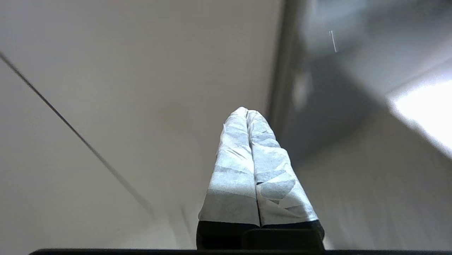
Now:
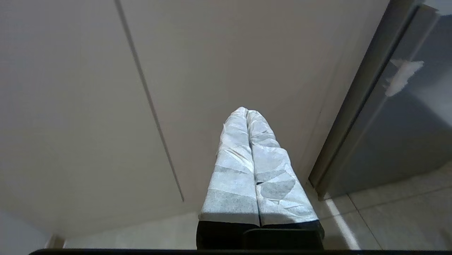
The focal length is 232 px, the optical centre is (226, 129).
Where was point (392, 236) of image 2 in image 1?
[331, 196]
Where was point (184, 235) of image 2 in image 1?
[161, 243]
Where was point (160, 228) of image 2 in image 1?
[138, 243]
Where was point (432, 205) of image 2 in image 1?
[358, 162]
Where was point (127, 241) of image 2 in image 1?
out of view
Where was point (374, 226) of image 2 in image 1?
[317, 191]
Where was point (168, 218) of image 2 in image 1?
[143, 232]
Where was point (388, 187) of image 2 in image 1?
[325, 155]
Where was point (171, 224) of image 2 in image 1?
[147, 237]
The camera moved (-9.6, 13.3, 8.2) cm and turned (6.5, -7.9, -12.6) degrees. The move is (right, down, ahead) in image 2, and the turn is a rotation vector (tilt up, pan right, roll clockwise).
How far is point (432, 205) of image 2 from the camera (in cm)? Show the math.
Match in image 1: (358, 162)
Lens distortion: small
Corrected for the turn = (358, 162) rotated by (-6.5, 7.9, 12.6) degrees = (394, 230)
Disparity in x = 394 - 432 = -38 px
Pixels from centre = 394 - 226 = 168 px
Depth = (focal length * move right - pixels from centre * move ahead) / disparity = (232 * (-9.6) - 168 * 8.2) / (-38) = (-2227.2 - 1377.6) / (-38) = -3604.8 / (-38) = 94.9 cm
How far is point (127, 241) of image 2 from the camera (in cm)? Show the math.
Match in image 1: out of view, so can't triangulate
Depth by eye ≈ 84.6 cm
